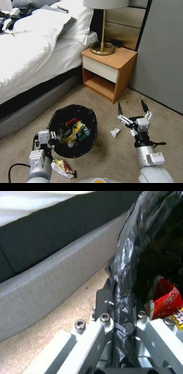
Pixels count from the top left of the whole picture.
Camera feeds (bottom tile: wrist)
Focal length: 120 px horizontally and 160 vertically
- Which of these is closer to the viewer: the spot at x=56, y=216 or the spot at x=13, y=364?
- the spot at x=56, y=216
- Which of these is closer to the viewer: the spot at x=91, y=264 or the spot at x=85, y=220?
- the spot at x=85, y=220
- What distance separates the spot at x=16, y=349 from the camera?
- 54.0 cm
- What's the distance from my viewpoint to the spot at x=66, y=317?
- 57.1 cm
- Give me the direct distance from the spot at x=66, y=317 to the spot at x=85, y=220.
- 32.4 cm
- Find the distance between the spot at x=48, y=293 and the camera.
- 53.1 cm
- How long would a straight line from the spot at x=48, y=293 to the spot at x=16, y=349 be?
- 22.8 cm
